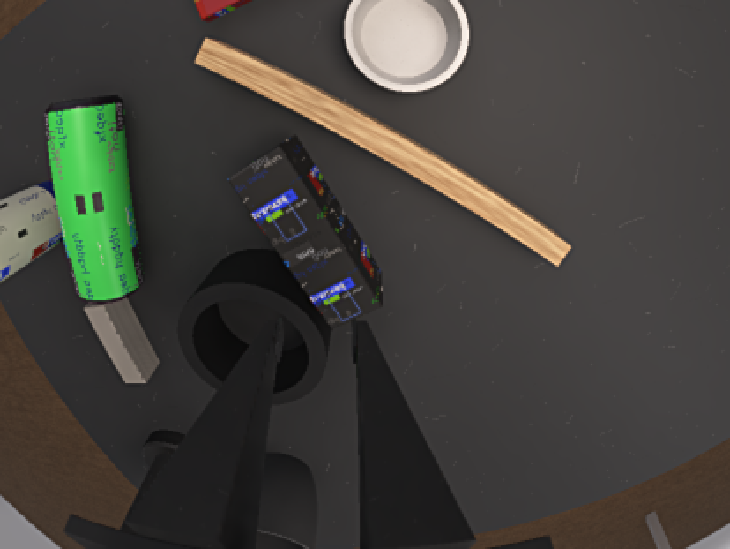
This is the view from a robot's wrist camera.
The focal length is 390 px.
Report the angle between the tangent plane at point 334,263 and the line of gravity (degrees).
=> 90 degrees
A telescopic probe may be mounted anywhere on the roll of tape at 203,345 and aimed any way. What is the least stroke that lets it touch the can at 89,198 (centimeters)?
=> 4.1 cm
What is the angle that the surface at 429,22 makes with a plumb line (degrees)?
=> 89 degrees
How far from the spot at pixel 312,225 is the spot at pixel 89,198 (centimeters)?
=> 13.8 cm
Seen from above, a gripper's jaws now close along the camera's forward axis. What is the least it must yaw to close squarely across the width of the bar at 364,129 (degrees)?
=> 30 degrees
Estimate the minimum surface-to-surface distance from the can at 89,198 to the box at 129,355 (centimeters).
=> 1.5 cm
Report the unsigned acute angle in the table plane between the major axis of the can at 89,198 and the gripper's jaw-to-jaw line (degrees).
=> 87 degrees
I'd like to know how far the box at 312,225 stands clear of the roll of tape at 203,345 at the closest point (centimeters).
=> 0.5 cm
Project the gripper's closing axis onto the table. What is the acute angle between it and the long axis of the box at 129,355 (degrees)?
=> 77 degrees
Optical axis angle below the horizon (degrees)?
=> 62 degrees
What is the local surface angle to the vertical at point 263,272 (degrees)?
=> 0 degrees
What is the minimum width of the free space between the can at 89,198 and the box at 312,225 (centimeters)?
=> 8.0 cm
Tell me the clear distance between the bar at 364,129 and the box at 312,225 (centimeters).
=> 1.6 cm
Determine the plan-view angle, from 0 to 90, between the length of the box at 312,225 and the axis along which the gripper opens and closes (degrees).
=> 59 degrees
